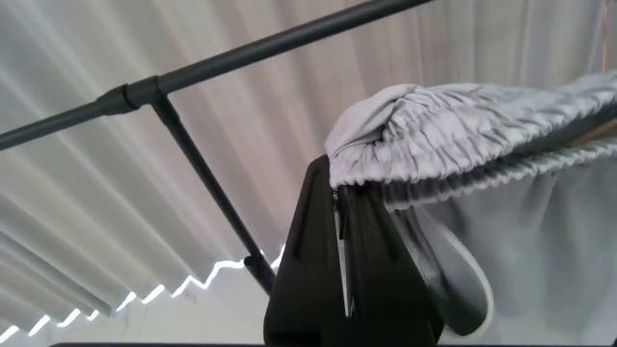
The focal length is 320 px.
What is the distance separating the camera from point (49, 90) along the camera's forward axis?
0.95 metres

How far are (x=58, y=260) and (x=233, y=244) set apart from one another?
76.7 cm

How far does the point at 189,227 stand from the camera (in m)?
1.37

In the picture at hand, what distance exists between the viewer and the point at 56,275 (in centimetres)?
141.5

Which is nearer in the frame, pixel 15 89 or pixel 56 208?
pixel 15 89

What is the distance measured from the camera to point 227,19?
901 millimetres

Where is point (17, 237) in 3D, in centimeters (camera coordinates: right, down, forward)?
(-117.2, 25.8, 126.6)

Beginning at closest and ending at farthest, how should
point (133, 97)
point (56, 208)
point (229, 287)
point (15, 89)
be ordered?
point (133, 97) → point (15, 89) → point (56, 208) → point (229, 287)

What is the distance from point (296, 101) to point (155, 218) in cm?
76.6

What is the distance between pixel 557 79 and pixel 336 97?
0.84 m

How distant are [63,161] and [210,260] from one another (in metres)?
0.73

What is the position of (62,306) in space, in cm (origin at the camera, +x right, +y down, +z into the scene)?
(-121.9, 66.7, 155.5)

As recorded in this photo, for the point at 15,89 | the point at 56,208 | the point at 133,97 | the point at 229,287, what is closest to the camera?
the point at 133,97

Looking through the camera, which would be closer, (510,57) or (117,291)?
(510,57)

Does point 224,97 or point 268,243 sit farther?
point 268,243

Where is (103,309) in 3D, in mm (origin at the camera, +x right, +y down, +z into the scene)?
(-1016, 684, 1562)

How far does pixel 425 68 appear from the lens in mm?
1064

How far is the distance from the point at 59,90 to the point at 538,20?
1.55 meters

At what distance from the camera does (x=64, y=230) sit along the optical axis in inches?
50.34

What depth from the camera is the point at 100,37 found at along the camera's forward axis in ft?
2.90

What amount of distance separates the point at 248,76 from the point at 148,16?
316mm

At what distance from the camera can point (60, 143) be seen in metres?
1.06

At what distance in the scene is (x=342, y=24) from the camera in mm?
479
